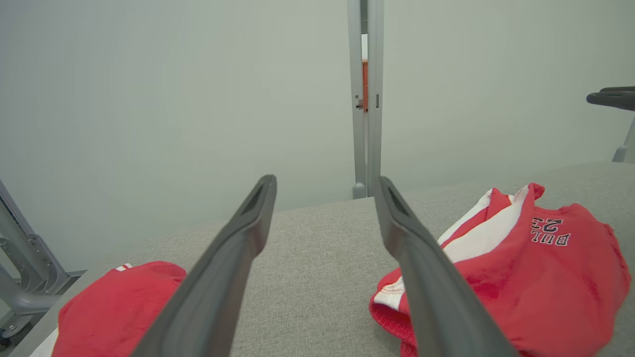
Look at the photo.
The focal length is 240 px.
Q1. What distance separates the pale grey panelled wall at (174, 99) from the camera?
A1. 588 mm

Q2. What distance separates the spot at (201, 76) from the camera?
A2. 576 mm

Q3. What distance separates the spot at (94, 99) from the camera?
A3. 563 mm

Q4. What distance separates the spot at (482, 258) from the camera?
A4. 203 mm

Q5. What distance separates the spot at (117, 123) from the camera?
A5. 591 mm

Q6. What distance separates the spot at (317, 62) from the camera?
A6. 595 mm

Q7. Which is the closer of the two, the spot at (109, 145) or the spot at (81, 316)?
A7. the spot at (81, 316)

